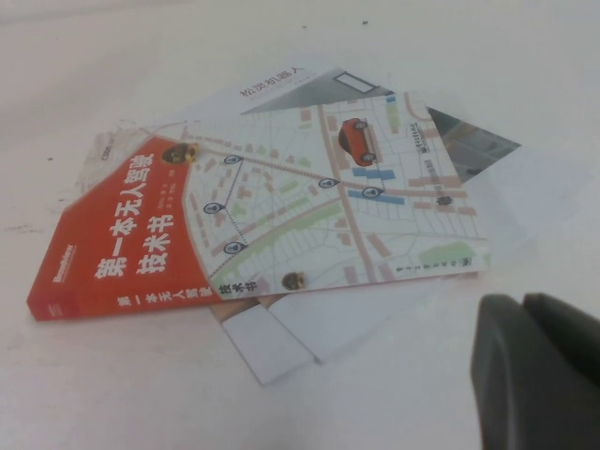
* **the map-covered book near (x=263, y=216) observed depth:** 337 millimetres
* **the surface at (x=45, y=383) observed depth:** 287 millimetres
* **the surface at (x=543, y=412) observed depth:** 72 millimetres
* **the surface at (x=503, y=377) observed depth:** 96 millimetres
* **the surface at (x=43, y=178) observed depth:** 444 millimetres
* **the surface at (x=491, y=354) observed depth:** 106 millimetres
* **the surface at (x=82, y=417) z-depth:** 269 millimetres
* **depth of the surface at (x=442, y=419):** 244 millimetres
